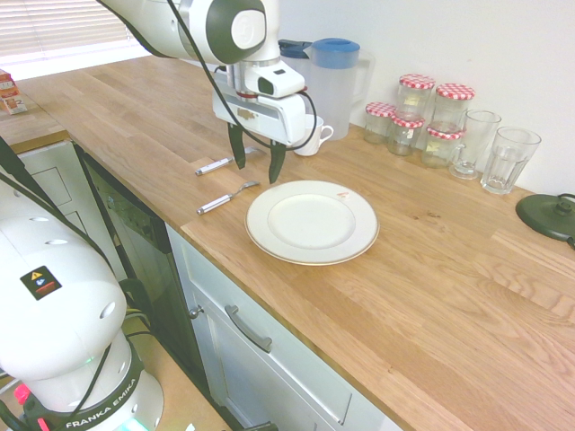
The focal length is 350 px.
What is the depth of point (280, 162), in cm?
64.7
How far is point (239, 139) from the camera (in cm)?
67.6
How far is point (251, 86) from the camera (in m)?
0.549
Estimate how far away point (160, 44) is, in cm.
48.2
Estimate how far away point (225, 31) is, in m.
0.431
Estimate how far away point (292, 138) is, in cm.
57.0
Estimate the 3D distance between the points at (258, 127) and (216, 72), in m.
0.135
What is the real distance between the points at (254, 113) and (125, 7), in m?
0.233
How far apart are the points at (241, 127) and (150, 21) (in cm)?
24.2
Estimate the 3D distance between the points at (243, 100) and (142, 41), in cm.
17.6
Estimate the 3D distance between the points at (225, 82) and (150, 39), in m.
0.153
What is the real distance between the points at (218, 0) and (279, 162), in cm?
28.4
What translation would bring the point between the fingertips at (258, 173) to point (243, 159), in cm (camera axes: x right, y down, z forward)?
-3.1, -3.0, 1.0
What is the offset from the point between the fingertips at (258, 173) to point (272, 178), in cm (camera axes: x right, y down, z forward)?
3.0, 1.3, -4.0
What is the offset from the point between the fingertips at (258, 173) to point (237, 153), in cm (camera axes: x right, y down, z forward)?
-4.0, -3.8, -0.3
